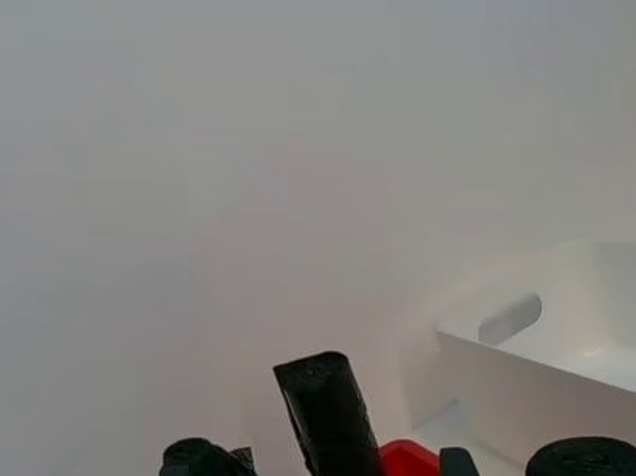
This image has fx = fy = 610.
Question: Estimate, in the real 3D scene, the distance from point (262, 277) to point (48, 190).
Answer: 166 mm.

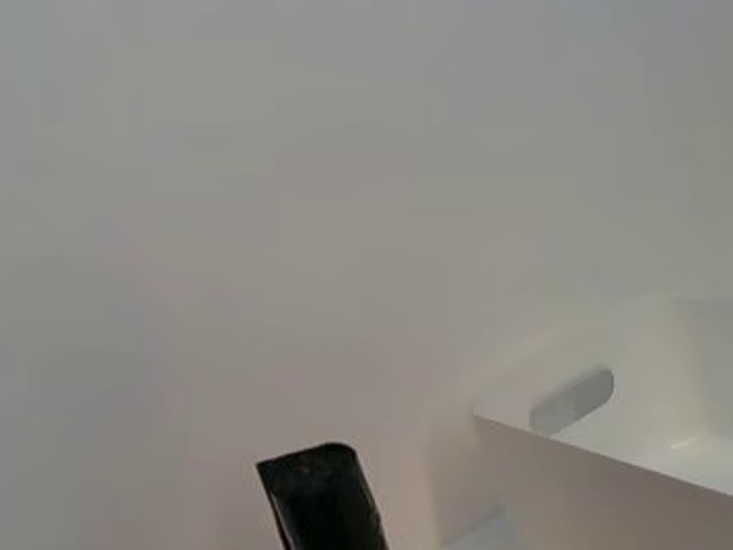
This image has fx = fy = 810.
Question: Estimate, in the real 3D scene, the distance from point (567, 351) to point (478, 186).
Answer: 126 mm.

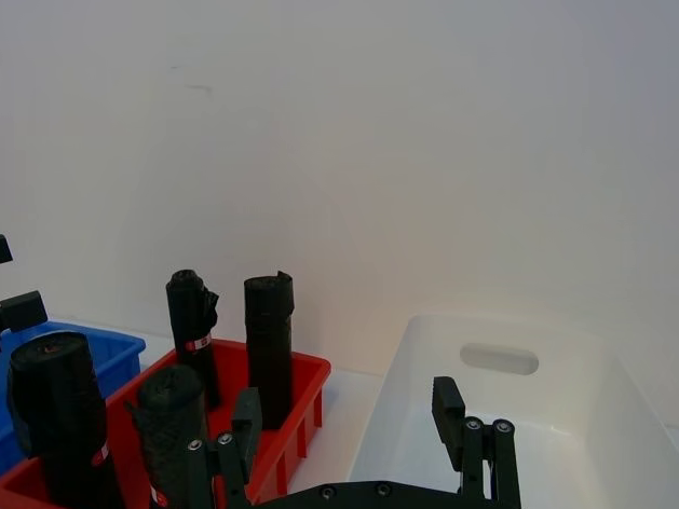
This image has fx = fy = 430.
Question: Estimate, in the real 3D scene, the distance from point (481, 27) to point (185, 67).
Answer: 326 mm.

